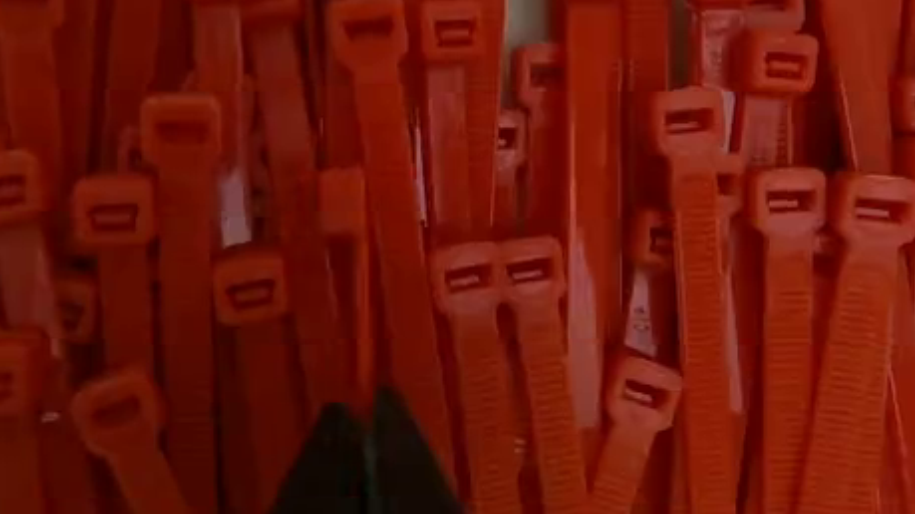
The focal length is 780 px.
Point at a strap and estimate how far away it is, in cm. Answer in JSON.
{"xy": [178, 122], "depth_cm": 9.2}
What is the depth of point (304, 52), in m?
0.101
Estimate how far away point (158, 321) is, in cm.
9.5
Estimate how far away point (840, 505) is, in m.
0.104
